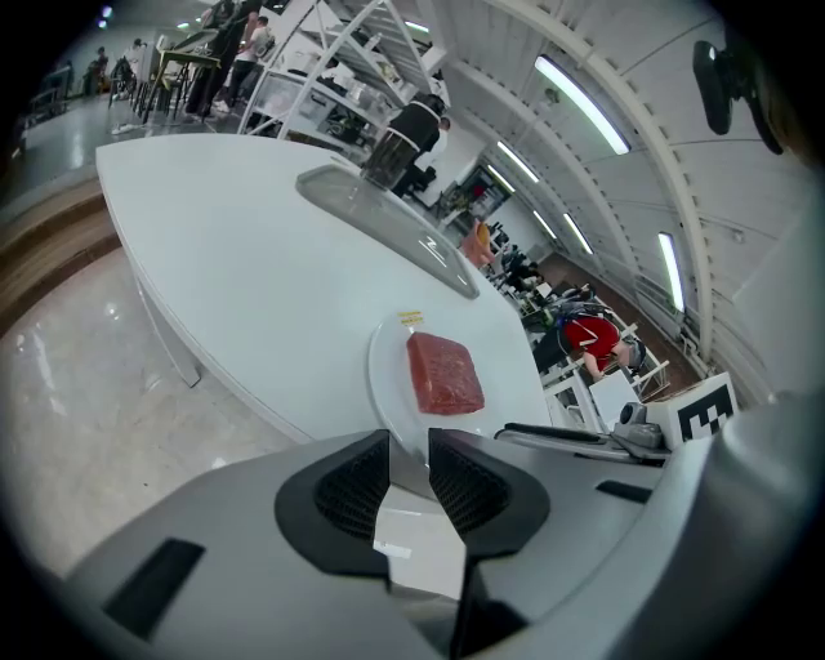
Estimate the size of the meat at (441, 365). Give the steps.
Physical span ~ 6.3 cm
Endpoints: (434, 335), (454, 414)
Span in pixels = sqrt((454 - 434)**2 + (414 - 335)**2) = 81 px
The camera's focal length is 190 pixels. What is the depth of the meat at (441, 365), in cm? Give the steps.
Depth = focal length * physical span / span in pixels = 190 * 6.3 / 81 = 14.8 cm
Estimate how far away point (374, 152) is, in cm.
35.5
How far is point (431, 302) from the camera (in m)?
0.246
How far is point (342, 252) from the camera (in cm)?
18.7
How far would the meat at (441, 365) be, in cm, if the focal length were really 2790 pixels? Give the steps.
Depth = focal length * physical span / span in pixels = 2790 * 6.3 / 81 = 217.0 cm
